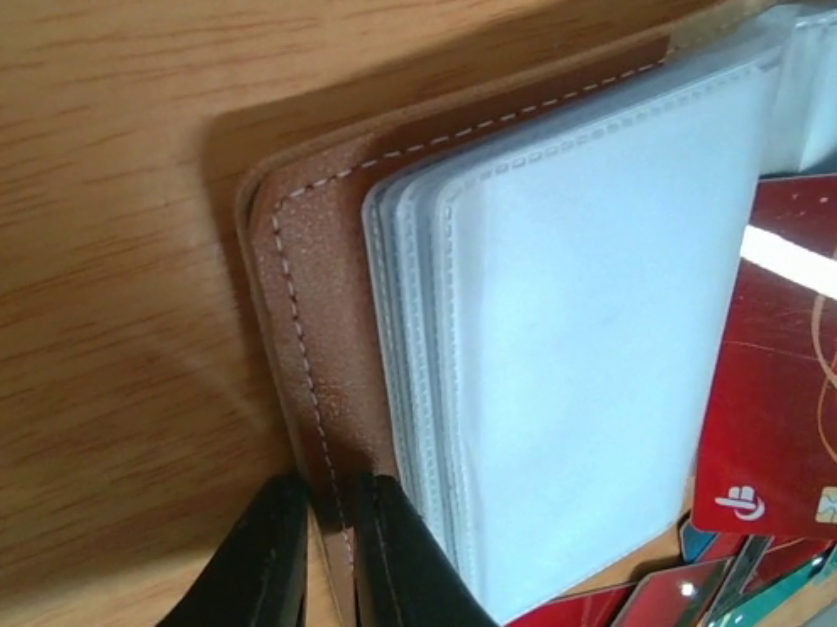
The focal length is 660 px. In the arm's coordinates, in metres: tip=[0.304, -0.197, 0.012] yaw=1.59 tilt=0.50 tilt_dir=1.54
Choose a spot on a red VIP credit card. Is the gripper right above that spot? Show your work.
Red VIP credit card: at (783, 467)
Going straight down, the gripper lands at: (330, 511)
Offset right in the image ≈ 0.092 m
Offset up in the image ≈ -0.019 m (as if seen from straight overhead; perspective puts the point's pixel above the landing spot)
Image right, in the arm's axes = (cos(yaw), sin(yaw)) = (cos(1.59), sin(1.59)) = (-0.019, 1.000)
Image up, in the arm's axes = (-sin(yaw), cos(yaw)) = (-1.000, -0.019)
Move = offset right × image right + offset up × image up = 0.092 × (-0.019, 1.000) + (-0.019) × (-1.000, -0.019) = (0.017, 0.092) m
Goal = tip + move = (0.304, -0.197) + (0.017, 0.092) = (0.321, -0.105) m
Distance to move = √(0.017² + 0.092²) = 0.094 m
Lined up (within 0.02 m)? 0.094 ≥ 0.02, so no
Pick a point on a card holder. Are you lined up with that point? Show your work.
Card holder: at (300, 201)
Going straight down, the gripper lands at: (330, 511)
Offset right in the image ≈ -0.005 m
Offset up in the image ≈ 0.049 m
Image right, in the arm's axes = (cos(yaw), sin(yaw)) = (cos(1.59), sin(1.59)) = (-0.019, 1.000)
Image up, in the arm's axes = (-sin(yaw), cos(yaw)) = (-1.000, -0.019)
Move = offset right × image right + offset up × image up = -0.005 × (-0.019, 1.000) + 0.049 × (-1.000, -0.019) = (-0.049, -0.006) m
Goal = tip + move = (0.304, -0.197) + (-0.049, -0.006) = (0.255, -0.203) m
Distance to move = √((-0.049)² + (-0.006)²) = 0.049 m
Lined up (within 0.02 m)? 0.049 ≥ 0.02, so no
